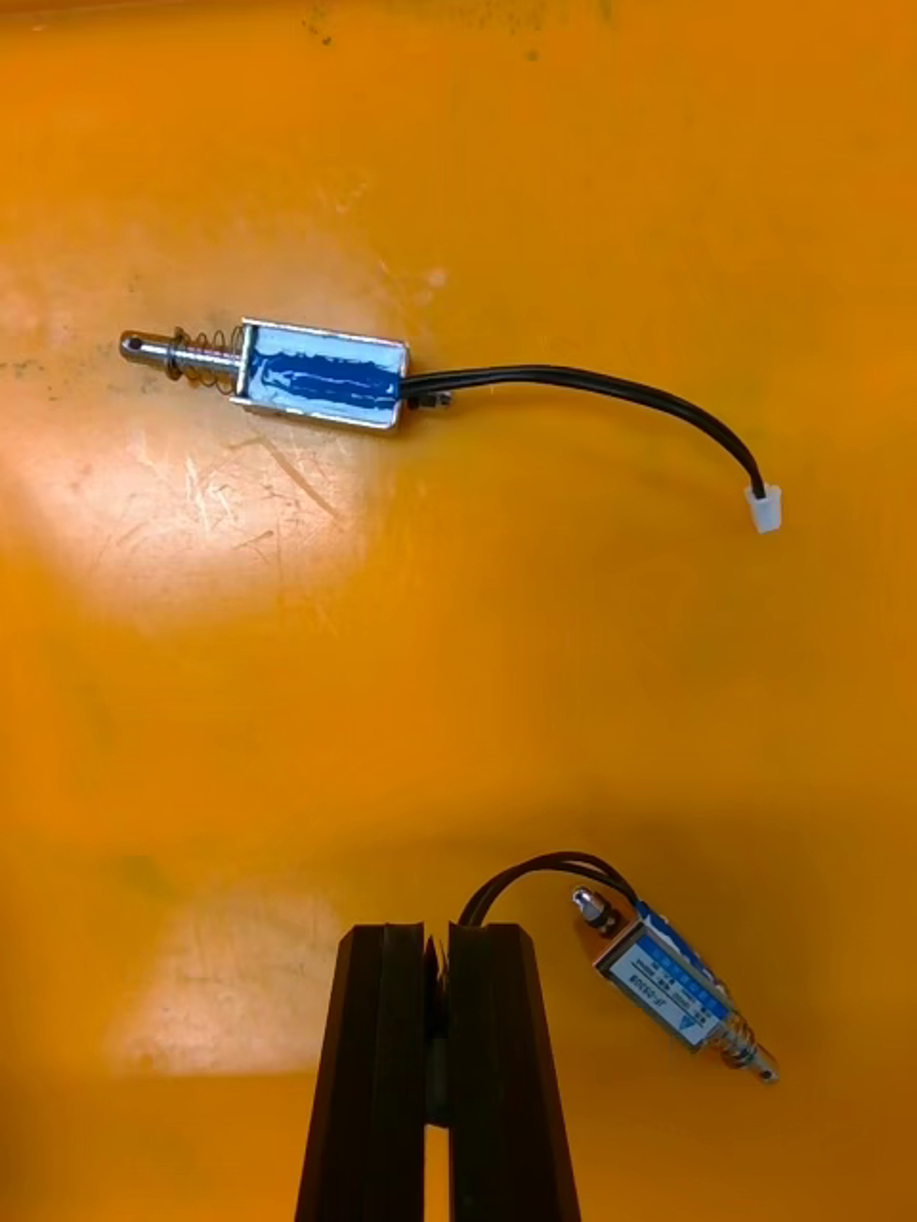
Question: To tow the white connector toward the nearer side edge of the picture, do you pull it left?
Answer: no

Question: In a 1x2 grid whose cells are indexed by decreasing x, which cell contains the white connector, column 1 or column 0?
Answer: column 0

